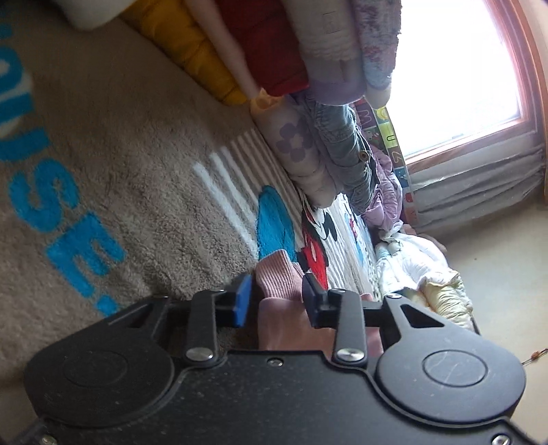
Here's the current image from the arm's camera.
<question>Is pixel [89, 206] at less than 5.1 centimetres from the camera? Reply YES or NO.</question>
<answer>NO</answer>
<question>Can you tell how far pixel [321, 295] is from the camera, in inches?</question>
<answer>Roughly 4.3 inches from the viewpoint.</answer>
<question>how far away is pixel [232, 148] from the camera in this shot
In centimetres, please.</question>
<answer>21.6 centimetres from the camera.</answer>
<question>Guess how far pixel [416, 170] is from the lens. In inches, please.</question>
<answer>I'd estimate 66.0 inches.</answer>
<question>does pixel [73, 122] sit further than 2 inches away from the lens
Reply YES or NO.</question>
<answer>YES</answer>
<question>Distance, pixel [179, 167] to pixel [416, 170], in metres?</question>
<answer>It comes to 1.928 metres.</answer>
